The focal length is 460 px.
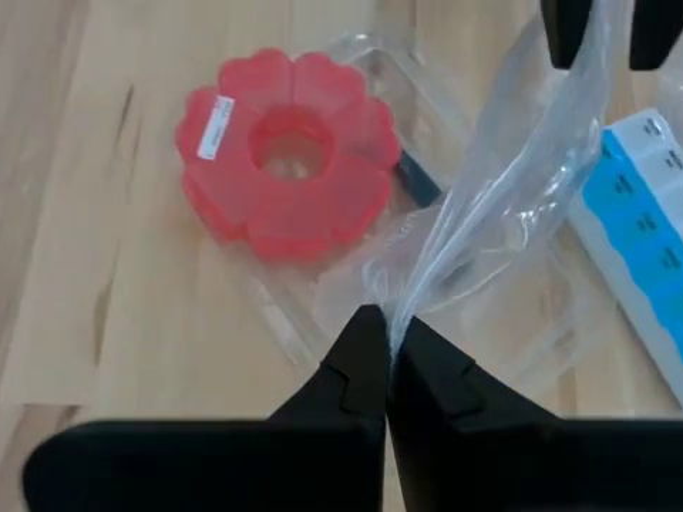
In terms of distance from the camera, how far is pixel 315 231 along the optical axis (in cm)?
24.5

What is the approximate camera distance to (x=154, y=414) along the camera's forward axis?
240 mm

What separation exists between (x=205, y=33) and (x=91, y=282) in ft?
0.583

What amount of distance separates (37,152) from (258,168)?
5.13 inches

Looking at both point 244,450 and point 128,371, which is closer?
point 244,450

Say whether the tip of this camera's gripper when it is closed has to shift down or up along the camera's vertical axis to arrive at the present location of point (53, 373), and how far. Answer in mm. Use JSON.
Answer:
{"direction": "down", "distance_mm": 43}

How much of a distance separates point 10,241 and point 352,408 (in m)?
0.263

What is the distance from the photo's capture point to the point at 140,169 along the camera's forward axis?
0.273 m

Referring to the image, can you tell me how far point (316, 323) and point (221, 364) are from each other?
57mm

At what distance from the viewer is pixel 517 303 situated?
11.54 inches

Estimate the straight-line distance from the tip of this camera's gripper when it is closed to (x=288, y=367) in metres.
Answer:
0.160

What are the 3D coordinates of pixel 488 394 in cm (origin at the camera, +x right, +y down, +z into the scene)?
(2.1, 2.0, 6.6)

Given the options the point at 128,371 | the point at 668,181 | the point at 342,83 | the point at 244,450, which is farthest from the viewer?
the point at 668,181

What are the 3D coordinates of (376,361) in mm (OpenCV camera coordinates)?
(6, 18, 77)

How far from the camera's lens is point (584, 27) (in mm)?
112

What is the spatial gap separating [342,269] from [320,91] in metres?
0.105

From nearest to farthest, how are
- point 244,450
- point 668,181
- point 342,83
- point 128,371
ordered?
point 244,450 < point 128,371 < point 342,83 < point 668,181

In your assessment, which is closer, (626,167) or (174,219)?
(174,219)

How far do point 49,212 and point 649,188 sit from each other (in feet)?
1.200

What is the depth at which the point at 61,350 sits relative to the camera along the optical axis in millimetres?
240

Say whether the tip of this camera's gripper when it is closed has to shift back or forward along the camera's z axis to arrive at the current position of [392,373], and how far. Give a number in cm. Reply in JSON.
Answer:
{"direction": "back", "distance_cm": 2.4}

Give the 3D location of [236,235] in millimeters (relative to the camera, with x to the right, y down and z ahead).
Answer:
(-56, -11, 246)

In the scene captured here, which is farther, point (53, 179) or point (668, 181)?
point (668, 181)

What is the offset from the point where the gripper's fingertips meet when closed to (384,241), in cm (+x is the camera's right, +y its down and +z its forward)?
(1.7, -2.7, 17.5)

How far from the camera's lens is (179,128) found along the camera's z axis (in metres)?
0.250

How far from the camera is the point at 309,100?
0.867 ft

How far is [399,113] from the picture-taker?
1.034 ft
